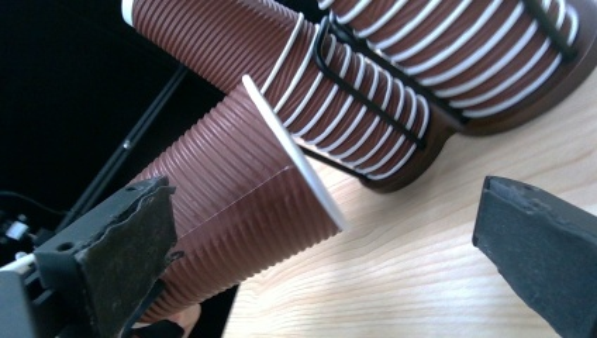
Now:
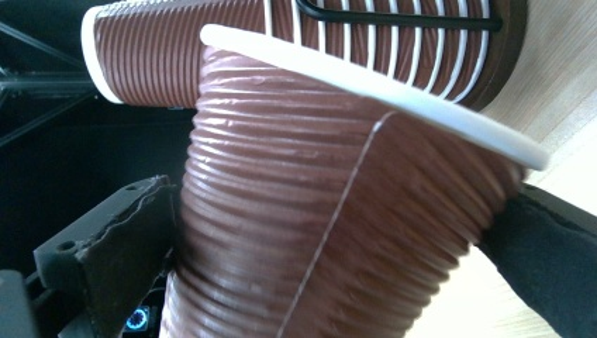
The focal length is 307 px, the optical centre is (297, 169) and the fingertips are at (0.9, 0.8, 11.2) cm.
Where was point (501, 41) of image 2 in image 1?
[420, 157]
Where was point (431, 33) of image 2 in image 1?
[384, 124]
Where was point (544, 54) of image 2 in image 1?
[435, 180]
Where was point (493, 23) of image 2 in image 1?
[421, 143]
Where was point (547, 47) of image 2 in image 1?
[439, 177]
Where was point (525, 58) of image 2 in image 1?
[425, 176]
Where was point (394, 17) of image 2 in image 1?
[368, 102]
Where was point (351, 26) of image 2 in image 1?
[338, 88]
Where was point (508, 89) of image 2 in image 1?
[408, 189]
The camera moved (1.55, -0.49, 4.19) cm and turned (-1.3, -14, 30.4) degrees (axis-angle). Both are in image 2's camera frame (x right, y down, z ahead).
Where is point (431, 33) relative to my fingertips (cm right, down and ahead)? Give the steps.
Same point in image 1: (384, 124)
Lens distortion: small, but the shift is too small to rely on once the turn is undone
Estimated depth ≈ 17.3 cm
Right of the camera ≈ 7.7 cm
Down from the camera ≈ -7.8 cm
Offset = (right, down, depth) - fingertips = (7.7, -7.8, 17.3) - (0.9, 0.8, 11.2) = (6.8, -8.6, 6.1) cm
Between the fingers? no
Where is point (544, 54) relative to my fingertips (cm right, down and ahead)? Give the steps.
Same point in image 1: (435, 180)
Lens distortion: small, but the shift is too small to rely on once the turn is undone
Estimated depth ≈ 16.0 cm
Right of the camera ≈ 13.0 cm
Down from the camera ≈ -6.1 cm
Offset = (right, down, depth) - fingertips = (13.0, -6.1, 16.0) - (0.9, 0.8, 11.2) = (12.1, -6.9, 4.8) cm
Between the fingers? no
